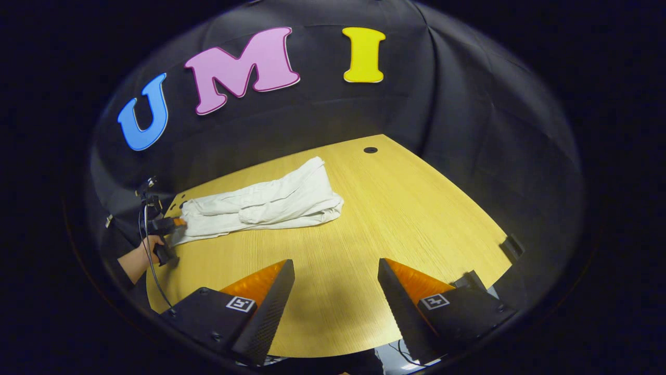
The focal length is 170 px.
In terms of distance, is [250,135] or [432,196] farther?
[250,135]

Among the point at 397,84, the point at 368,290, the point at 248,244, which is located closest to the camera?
the point at 368,290

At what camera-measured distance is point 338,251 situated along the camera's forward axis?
326 millimetres

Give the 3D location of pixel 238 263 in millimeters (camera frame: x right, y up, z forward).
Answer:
(-228, -194, 315)

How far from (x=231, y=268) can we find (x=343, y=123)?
680 millimetres

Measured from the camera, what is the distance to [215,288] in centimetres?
25.2

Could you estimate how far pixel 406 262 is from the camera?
0.277 m

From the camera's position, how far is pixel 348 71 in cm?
43.8

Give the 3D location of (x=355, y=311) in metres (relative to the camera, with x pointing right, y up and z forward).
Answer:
(0.038, -0.236, 0.216)

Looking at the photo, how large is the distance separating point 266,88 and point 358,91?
1.108ft

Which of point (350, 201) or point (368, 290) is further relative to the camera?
point (350, 201)

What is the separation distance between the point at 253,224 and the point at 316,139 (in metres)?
0.453

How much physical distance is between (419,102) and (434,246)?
0.681 metres

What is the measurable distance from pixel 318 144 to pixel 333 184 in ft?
0.912

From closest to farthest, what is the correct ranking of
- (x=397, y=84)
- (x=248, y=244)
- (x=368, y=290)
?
(x=368, y=290) < (x=248, y=244) < (x=397, y=84)

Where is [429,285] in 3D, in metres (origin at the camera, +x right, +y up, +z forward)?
(0.067, -0.074, 0.084)

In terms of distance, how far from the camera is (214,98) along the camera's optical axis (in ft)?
1.173

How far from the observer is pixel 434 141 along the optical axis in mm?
653

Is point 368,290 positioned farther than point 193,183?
No

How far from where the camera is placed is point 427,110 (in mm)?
593

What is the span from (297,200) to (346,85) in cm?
48.7

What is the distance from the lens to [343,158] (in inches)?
23.63

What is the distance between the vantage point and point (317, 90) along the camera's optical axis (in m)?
0.480
